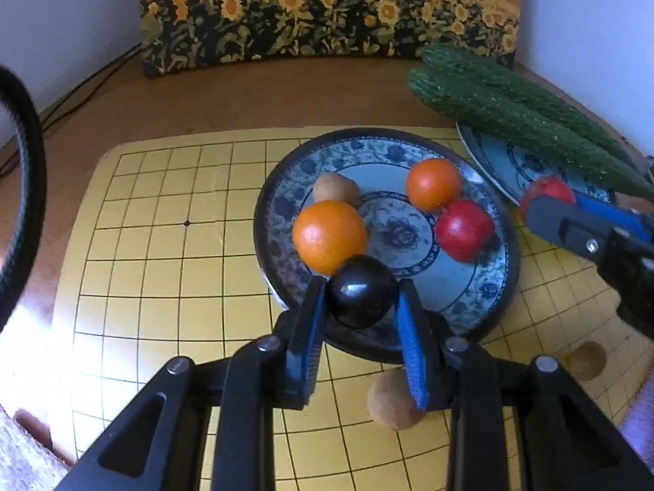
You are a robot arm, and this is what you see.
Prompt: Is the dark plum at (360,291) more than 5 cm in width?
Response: nope

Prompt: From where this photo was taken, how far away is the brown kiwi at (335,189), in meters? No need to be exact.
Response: roughly 0.15 m

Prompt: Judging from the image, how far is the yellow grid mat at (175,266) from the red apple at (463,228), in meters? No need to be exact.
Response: roughly 0.15 m

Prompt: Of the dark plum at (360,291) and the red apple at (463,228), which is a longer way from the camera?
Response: the red apple

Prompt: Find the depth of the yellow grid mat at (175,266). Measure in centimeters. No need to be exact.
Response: roughly 14 cm

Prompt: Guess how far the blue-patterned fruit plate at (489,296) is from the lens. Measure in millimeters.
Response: roughly 144 mm

